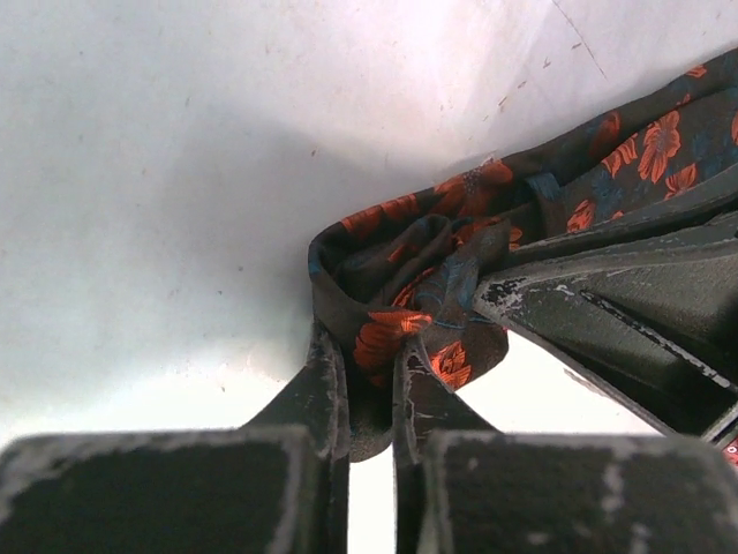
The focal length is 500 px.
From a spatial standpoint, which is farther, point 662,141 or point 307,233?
point 662,141

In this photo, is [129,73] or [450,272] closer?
[129,73]

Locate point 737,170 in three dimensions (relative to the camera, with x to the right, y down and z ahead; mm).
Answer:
(113, -33, 147)

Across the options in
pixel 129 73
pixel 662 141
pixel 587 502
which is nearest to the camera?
pixel 587 502

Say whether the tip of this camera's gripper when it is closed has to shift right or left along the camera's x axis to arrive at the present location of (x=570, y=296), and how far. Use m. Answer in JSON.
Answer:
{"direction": "right", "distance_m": 0.059}

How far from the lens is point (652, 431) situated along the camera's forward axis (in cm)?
38.9

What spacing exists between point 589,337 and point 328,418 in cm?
10.5

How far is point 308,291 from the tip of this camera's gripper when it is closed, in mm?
25

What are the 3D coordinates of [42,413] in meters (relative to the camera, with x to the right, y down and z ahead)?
(-0.077, 0.032, 0.118)

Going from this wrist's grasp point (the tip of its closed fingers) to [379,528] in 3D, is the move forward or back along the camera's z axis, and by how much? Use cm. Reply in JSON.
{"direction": "forward", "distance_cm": 6.8}

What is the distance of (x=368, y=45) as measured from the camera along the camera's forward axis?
0.138 meters

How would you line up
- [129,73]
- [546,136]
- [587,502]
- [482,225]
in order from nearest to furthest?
[587,502] < [129,73] < [482,225] < [546,136]

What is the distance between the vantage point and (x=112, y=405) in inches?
5.01

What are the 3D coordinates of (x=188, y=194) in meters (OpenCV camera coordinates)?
(-0.044, -0.020, 0.122)

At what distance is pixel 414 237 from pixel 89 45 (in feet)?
0.305

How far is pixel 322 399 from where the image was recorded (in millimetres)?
89

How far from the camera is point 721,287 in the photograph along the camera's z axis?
0.430ft

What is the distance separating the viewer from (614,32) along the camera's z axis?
20.6cm

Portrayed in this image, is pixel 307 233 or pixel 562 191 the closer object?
pixel 307 233

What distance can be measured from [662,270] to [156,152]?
0.444ft

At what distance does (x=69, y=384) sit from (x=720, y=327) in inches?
6.78

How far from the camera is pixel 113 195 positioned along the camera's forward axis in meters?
0.112

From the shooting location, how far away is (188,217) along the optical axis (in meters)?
0.124

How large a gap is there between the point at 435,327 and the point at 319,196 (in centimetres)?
5.0

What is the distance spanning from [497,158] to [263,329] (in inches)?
4.22

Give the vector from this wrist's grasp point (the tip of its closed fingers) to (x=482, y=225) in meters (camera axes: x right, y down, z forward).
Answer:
(0.037, -0.036, 0.024)

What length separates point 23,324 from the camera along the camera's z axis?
11.0 centimetres
